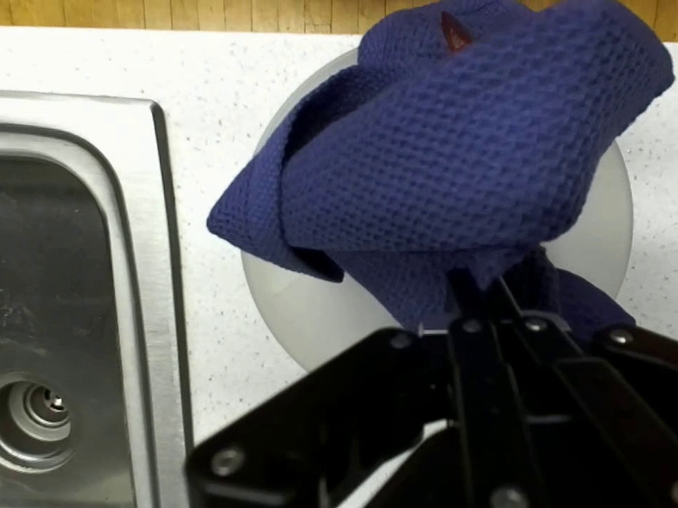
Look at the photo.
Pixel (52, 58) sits 338 mm from the camera.
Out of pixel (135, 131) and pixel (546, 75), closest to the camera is pixel (546, 75).
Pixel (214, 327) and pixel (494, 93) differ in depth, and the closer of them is pixel (494, 93).
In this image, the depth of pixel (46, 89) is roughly 344 mm.
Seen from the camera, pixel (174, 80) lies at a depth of 332 mm.
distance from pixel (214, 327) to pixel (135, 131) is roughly 139 mm
